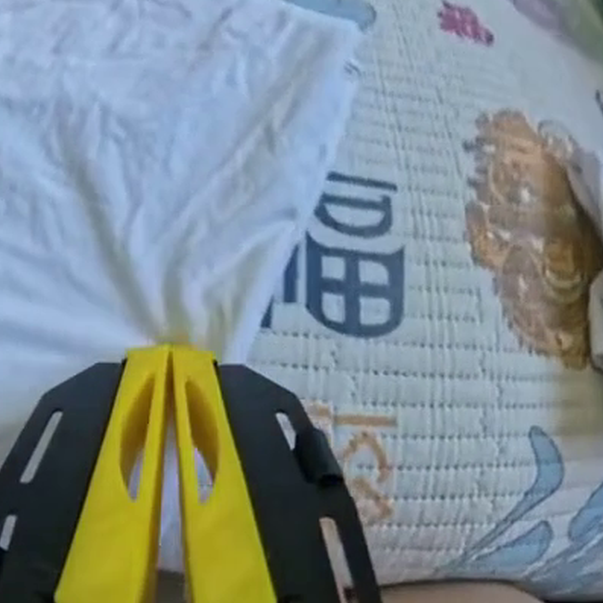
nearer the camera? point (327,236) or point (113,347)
Point (113,347).
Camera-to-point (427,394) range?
21.1cm.
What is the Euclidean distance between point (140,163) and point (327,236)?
10.6cm.
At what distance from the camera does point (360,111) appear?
25.9cm.
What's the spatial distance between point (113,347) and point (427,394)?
15.5cm.
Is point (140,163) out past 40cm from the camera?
No.
